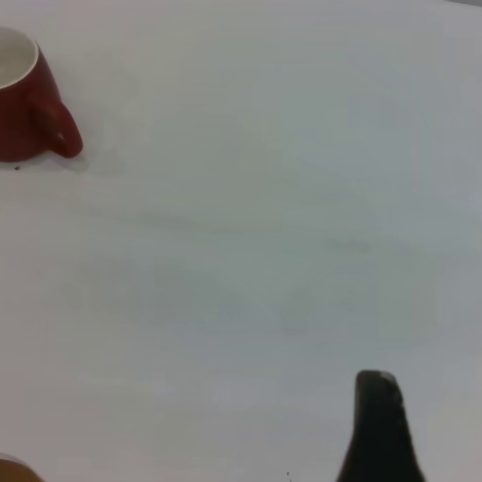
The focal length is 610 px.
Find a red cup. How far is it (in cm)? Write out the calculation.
Pixel: (11, 95)
Opposite edges: (22, 32), (22, 161)
Apparent size = 161 − 32 = 129 px
Physical size ≈ 11.0 cm
Depth = focal length × physical size ÷ apparent size = 610 × 11.0 ÷ 129 = 52.0 cm
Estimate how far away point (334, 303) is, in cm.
51.6
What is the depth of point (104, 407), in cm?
45.5
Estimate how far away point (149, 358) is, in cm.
47.7
